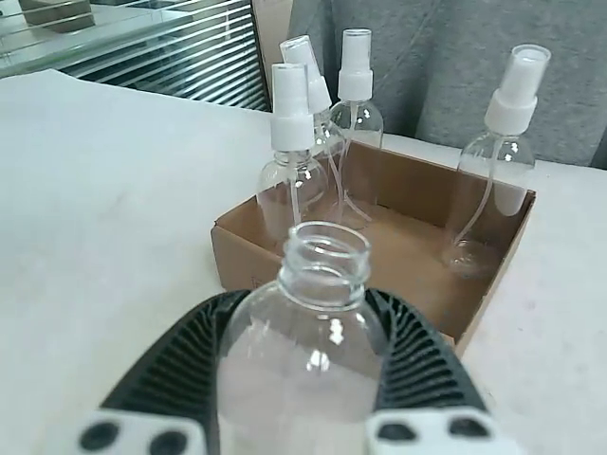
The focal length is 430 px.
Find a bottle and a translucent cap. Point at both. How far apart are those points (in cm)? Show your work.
Bottle: pixel (496, 161), depth ≈ 25.0 cm
Translucent cap: pixel (291, 123), depth ≈ 21.2 cm
Gap in the image plane ≈ 11.9 cm
Depth gap = 25.0 − 21.2 = 3.8 cm
Total distance = √(gap in the image plane² + depth gap²) = √(11.9² + 3.8²) = 12.5 cm
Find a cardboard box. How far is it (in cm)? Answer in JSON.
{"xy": [405, 234], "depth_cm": 33.5}
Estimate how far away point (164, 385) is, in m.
0.085
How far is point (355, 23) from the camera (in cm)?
47.9
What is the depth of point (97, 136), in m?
0.492
